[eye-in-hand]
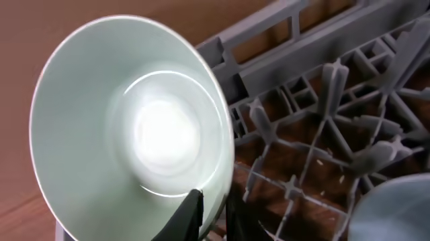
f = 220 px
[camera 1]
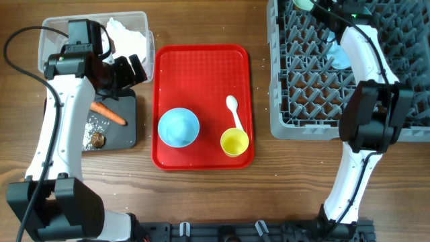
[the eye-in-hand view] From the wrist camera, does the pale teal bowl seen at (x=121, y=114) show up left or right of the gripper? Left
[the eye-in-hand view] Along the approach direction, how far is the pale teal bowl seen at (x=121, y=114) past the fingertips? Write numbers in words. Six centimetres
